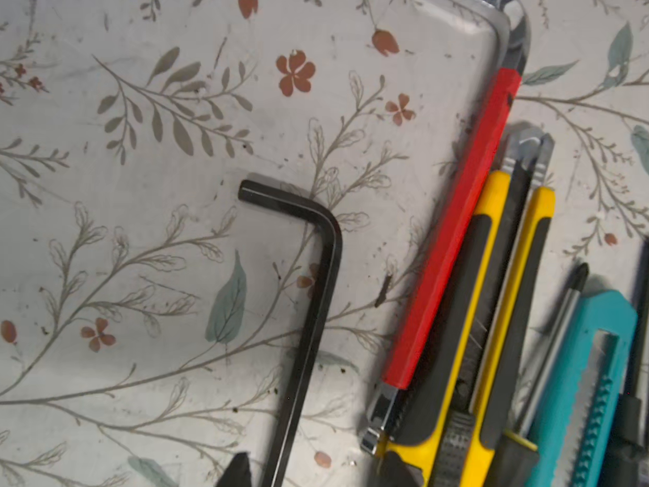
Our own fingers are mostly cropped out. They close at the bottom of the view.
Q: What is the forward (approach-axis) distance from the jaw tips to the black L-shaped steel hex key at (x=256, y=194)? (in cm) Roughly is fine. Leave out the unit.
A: 7
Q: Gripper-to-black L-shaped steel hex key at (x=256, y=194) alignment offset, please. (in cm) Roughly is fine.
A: left: 2; up: 5
